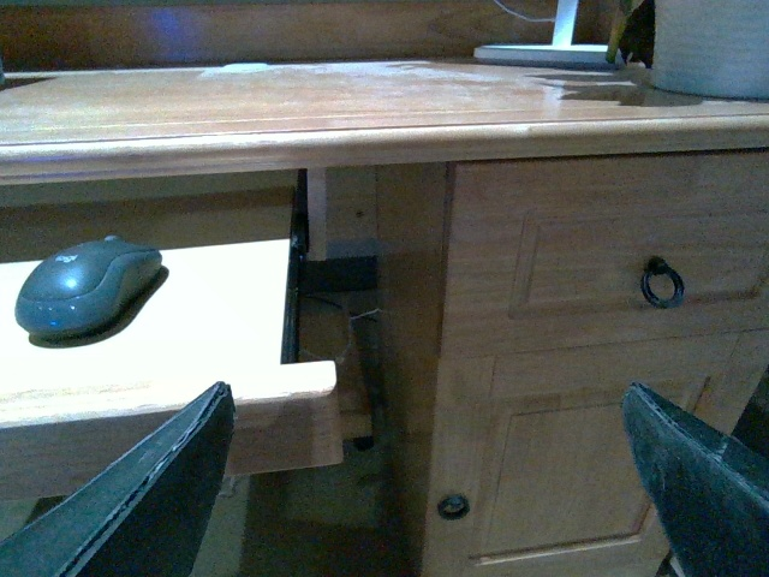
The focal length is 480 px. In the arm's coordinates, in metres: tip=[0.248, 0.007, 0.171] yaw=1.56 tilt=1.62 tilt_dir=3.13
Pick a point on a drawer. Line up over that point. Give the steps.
Drawer: at (601, 271)
Spot straight below the gripper: (422, 440)
Gap right in the image: about 0.181 m
Gap up in the image: about 0.312 m
Image right, in the arm's axes = (cos(yaw), sin(yaw)) = (cos(1.56), sin(1.56)) = (0.011, 1.000)
Image up, in the arm's axes = (-sin(yaw), cos(yaw)) = (-1.000, 0.011)
Move = gap right * image right + gap up * image up = 0.181 * (0.011, 1.000) + 0.312 * (-1.000, 0.011) = (-0.310, 0.184) m
Goal = tip + move = (0.248, 0.007) + (-0.310, 0.184) = (-0.062, 0.191) m
Distance to move = sqrt((-0.310)^2 + 0.184^2) = 0.360 m
Already lined up (within 0.02 m)? 0.360 >= 0.02, so no
